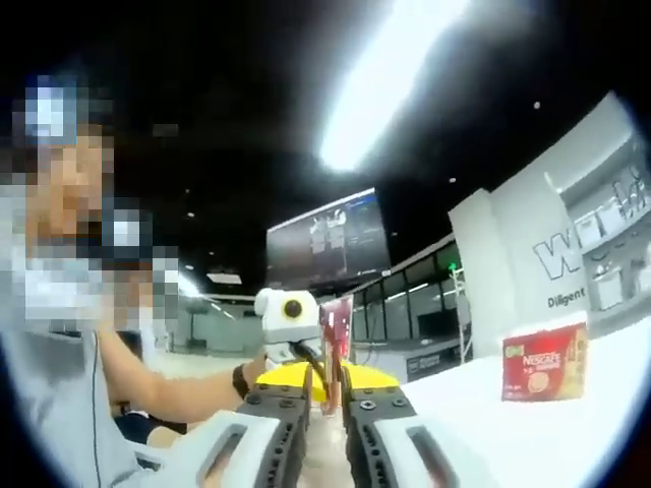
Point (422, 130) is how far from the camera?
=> About 62.9 inches.
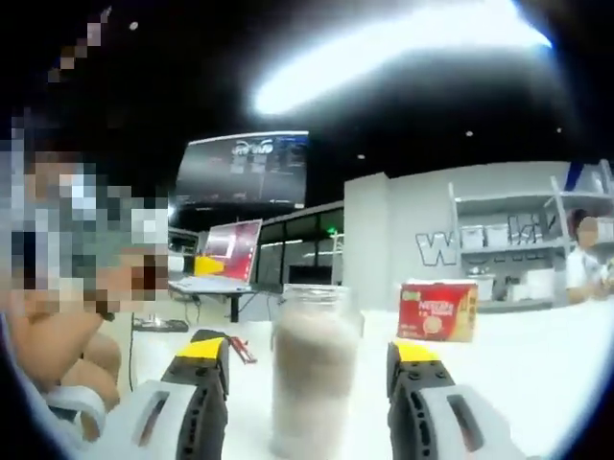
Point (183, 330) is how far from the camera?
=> About 11.5 inches.
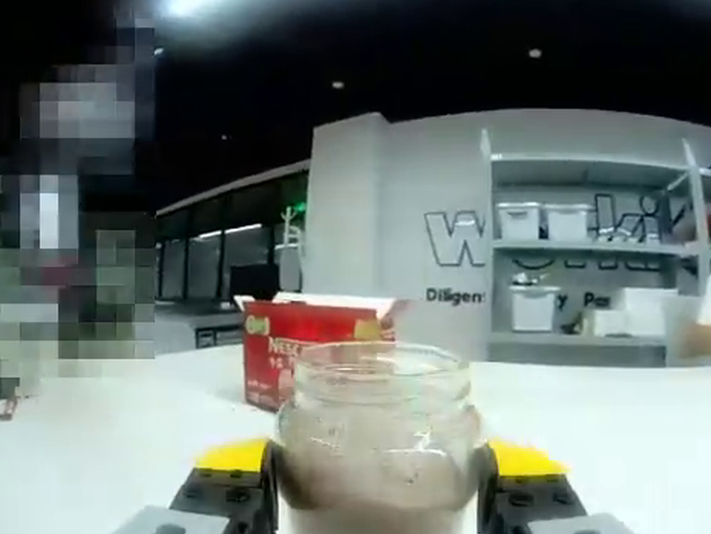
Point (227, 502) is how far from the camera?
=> About 2.5 inches.
